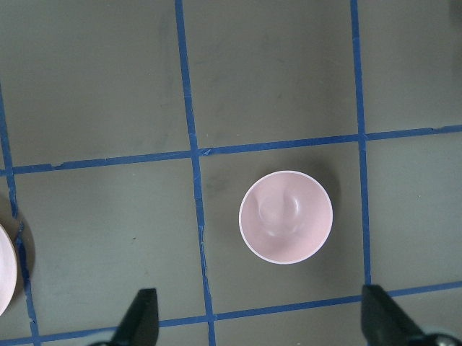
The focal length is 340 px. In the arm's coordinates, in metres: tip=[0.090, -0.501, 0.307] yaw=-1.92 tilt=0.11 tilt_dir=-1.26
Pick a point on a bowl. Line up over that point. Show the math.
Bowl: pixel (286, 215)
Going straight down, the gripper lands at: (224, 208)
Gap right in the image ≈ 0.086 m
Gap up in the image ≈ -0.013 m
Image right, in the arm's axes = (cos(yaw), sin(yaw)) = (cos(-1.92), sin(-1.92)) = (-0.342, -0.940)
Image up, in the arm's axes = (-sin(yaw), cos(yaw)) = (0.940, -0.342)
Move = gap right × image right + gap up × image up = 0.086 × (-0.342, -0.940) + (-0.013) × (0.940, -0.342) = (-0.042, -0.076) m
Goal = tip + move = (0.090, -0.501) + (-0.042, -0.076) = (0.048, -0.577) m
Distance to move = √((-0.042)² + (-0.076)²) = 0.087 m
Lined up already (within 0.02 m)? 0.087 ≥ 0.02, so no
